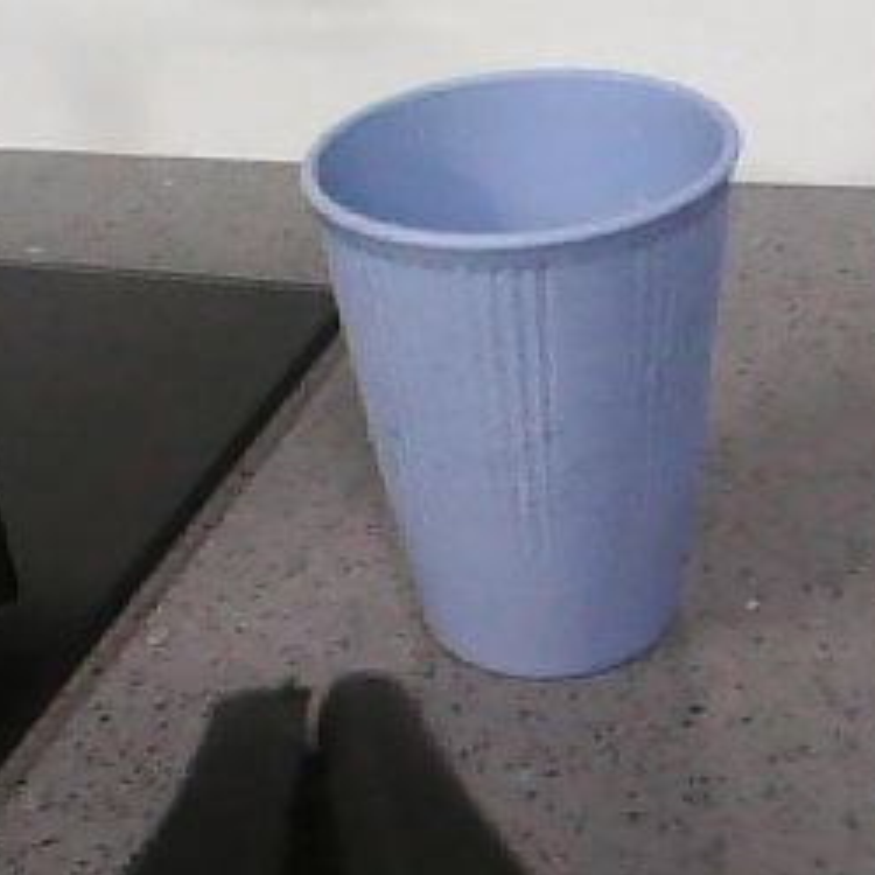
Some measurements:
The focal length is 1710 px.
Query: Hey, how wide's the pale blue ribbed cup near (488, 274)?
Options: 0.103 meters | 0.044 meters | 0.028 meters | 0.067 meters
Result: 0.067 meters
Query: Next: overall length of the pale blue ribbed cup near (488, 274).
Options: 0.265 meters | 0.121 meters | 0.025 meters | 0.055 meters
Result: 0.121 meters
Query: Estimate the distance between the camera and the pale blue ribbed cup near (488, 274).
Options: 0.288 meters | 1.218 meters | 0.465 meters | 0.753 meters
Result: 0.288 meters
